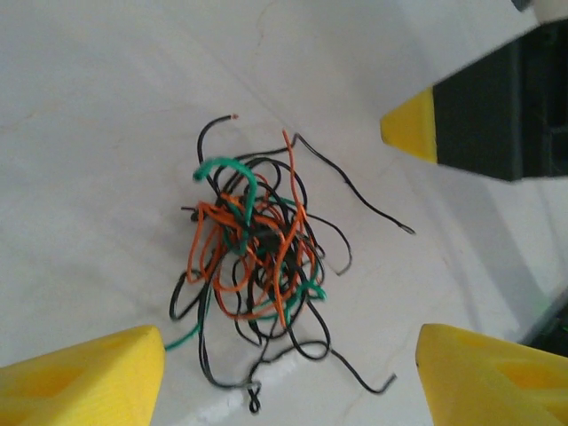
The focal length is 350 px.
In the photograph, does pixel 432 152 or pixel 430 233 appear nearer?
pixel 432 152

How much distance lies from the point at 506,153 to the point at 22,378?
0.17m

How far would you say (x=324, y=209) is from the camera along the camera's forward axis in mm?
267

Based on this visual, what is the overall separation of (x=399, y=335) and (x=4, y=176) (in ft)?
0.93

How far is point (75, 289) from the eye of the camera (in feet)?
0.58

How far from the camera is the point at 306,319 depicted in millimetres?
241

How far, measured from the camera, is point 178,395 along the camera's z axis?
191 mm

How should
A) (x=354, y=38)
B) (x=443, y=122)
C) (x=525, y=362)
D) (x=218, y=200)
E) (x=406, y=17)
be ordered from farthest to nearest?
(x=406, y=17) > (x=354, y=38) > (x=218, y=200) > (x=443, y=122) > (x=525, y=362)

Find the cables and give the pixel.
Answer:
(253,257)

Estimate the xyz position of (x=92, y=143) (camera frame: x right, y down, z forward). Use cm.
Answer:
(-10.6, -3.8, 19.2)

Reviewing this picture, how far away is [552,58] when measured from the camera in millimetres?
139

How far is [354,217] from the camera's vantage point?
0.925ft

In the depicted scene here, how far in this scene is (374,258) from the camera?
0.936ft

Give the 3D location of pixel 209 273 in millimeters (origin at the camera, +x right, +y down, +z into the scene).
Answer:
(-44, 36, 203)

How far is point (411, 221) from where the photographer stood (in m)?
0.32

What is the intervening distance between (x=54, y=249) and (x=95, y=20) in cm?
13.6

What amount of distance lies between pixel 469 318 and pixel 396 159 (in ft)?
0.56
